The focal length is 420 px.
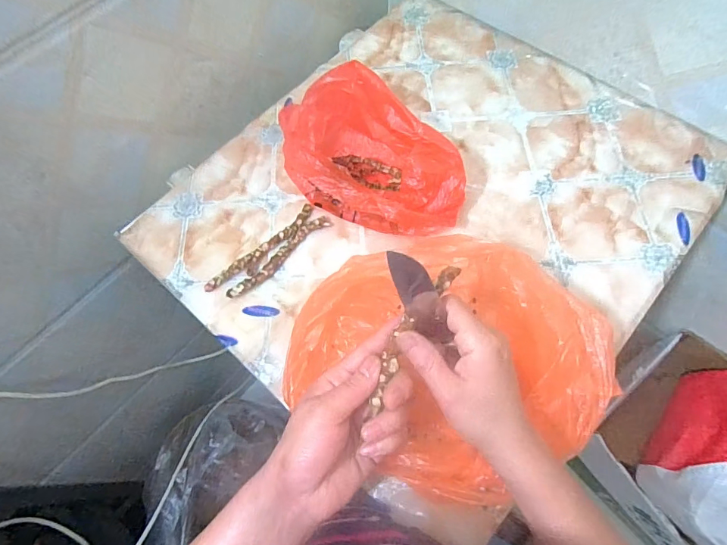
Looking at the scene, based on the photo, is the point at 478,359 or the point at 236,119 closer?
the point at 478,359

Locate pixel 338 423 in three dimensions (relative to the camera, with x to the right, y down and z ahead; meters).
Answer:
(-0.017, 0.101, 0.282)

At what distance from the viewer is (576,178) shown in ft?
1.629

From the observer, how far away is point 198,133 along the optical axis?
583mm

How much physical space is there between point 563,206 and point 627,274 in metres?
0.099

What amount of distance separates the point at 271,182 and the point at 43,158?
0.240 m

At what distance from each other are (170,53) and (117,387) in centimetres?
62.6

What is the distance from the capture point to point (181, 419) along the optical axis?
951 mm

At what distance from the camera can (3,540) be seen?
593 millimetres

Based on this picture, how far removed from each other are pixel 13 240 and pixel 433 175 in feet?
1.562

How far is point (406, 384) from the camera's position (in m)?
0.292

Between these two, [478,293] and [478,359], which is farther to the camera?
[478,293]

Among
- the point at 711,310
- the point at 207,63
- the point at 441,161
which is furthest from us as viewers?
the point at 711,310

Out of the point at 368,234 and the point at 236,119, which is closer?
the point at 368,234

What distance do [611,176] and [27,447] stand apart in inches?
37.75

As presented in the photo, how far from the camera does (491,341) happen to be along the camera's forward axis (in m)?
0.289

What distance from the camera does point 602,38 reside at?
1.686ft

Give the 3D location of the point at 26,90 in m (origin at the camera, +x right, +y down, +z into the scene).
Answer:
(-0.319, -0.173, 0.402)

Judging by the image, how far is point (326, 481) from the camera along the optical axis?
28.0cm

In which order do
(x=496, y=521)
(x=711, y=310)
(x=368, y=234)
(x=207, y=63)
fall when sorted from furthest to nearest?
(x=711, y=310), (x=207, y=63), (x=368, y=234), (x=496, y=521)

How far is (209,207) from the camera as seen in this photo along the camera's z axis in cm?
51.7

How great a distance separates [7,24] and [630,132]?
2.123ft

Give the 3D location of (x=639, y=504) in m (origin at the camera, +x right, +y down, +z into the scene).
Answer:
(0.451, 0.379, 0.694)
